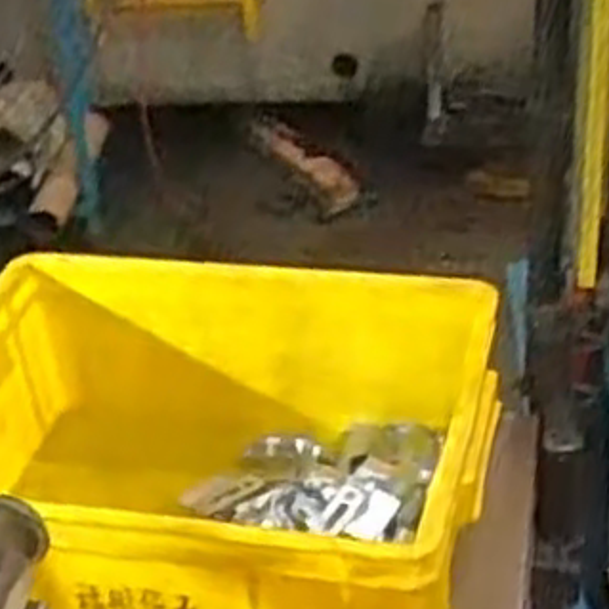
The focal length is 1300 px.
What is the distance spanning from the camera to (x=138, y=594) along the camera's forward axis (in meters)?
0.72

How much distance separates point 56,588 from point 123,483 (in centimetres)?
18.9

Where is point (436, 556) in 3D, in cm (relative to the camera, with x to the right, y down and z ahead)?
(6.6, 12.6, 64.6)

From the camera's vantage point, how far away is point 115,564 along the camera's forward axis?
694 millimetres

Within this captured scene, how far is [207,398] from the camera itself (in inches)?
38.09

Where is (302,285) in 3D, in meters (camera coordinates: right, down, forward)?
(-0.002, -0.012, 0.874)

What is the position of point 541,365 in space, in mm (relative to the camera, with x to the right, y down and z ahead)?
(189, 49, 1043)

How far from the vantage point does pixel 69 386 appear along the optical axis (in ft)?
3.15

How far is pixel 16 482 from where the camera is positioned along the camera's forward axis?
0.88 metres

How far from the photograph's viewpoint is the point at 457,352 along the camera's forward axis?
35.13 inches

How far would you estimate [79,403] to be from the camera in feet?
3.17

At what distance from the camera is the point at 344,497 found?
0.78 metres

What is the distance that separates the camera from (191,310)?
894 mm
